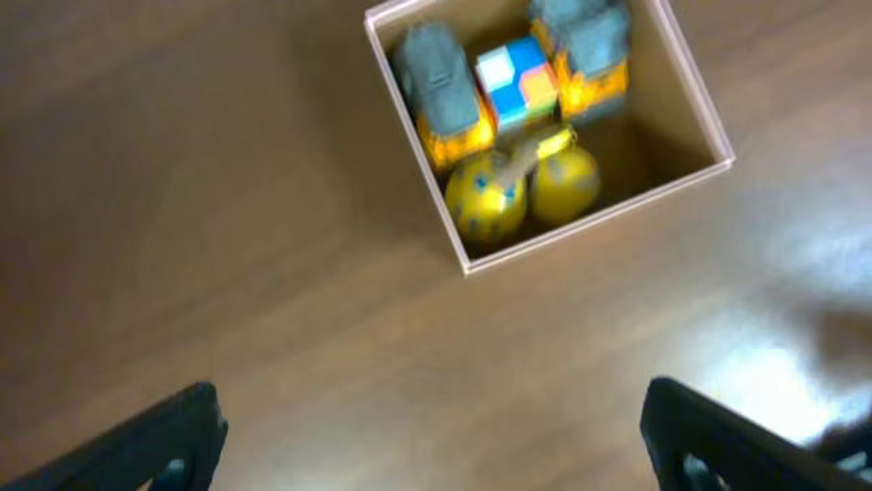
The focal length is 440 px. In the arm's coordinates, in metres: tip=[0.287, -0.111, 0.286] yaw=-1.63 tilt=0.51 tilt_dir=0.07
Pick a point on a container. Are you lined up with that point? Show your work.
Container: pixel (658, 145)
Spot straight below the gripper: (459, 302)
Gap right in the image ≈ 0.160 m
Gap up in the image ≈ 0.131 m
Image right, in the arm's axes = (cos(yaw), sin(yaw)) = (cos(-1.63), sin(-1.63)) = (-0.059, -0.998)
Image up, in the arm's axes = (-sin(yaw), cos(yaw)) = (0.998, -0.059)
Move = gap right × image right + gap up × image up = 0.160 × (-0.059, -0.998) + 0.131 × (0.998, -0.059) = (0.121, -0.167) m
New position = tip + move = (0.287, -0.111) + (0.121, -0.167) = (0.408, -0.278) m
Distance to move = √(0.121² + (-0.167)²) = 0.206 m
Lined up (within 0.02 m)? 0.206 ≥ 0.02, so no
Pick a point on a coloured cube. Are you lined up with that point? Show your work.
Coloured cube: pixel (512, 68)
Spot straight below the gripper: (459, 302)
Gap right in the image ≈ 0.041 m
Gap up in the image ≈ 0.185 m
Image right, in the arm's axes = (cos(yaw), sin(yaw)) = (cos(-1.63), sin(-1.63)) = (-0.059, -0.998)
Image up, in the arm's axes = (-sin(yaw), cos(yaw)) = (0.998, -0.059)
Move = gap right × image right + gap up × image up = 0.041 × (-0.059, -0.998) + 0.185 × (0.998, -0.059) = (0.182, -0.052) m
New position = tip + move = (0.287, -0.111) + (0.182, -0.052) = (0.469, -0.163) m
Distance to move = √(0.182² + (-0.052)²) = 0.189 m
Lined up (within 0.02 m)? 0.189 ≥ 0.02, so no
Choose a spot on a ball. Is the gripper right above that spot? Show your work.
Ball: pixel (485, 205)
Spot straight below the gripper: (459, 302)
Gap right in the image ≈ 0.020 m
Gap up in the image ≈ 0.076 m
Image right, in the arm's axes = (cos(yaw), sin(yaw)) = (cos(-1.63), sin(-1.63)) = (-0.059, -0.998)
Image up, in the arm's axes = (-sin(yaw), cos(yaw)) = (0.998, -0.059)
Move = gap right × image right + gap up × image up = 0.020 × (-0.059, -0.998) + 0.076 × (0.998, -0.059) = (0.075, -0.024) m
New position = tip + move = (0.287, -0.111) + (0.075, -0.024) = (0.362, -0.135) m
Distance to move = √(0.075² + (-0.024)²) = 0.079 m
Lined up (within 0.02 m)? 0.079 ≥ 0.02, so no
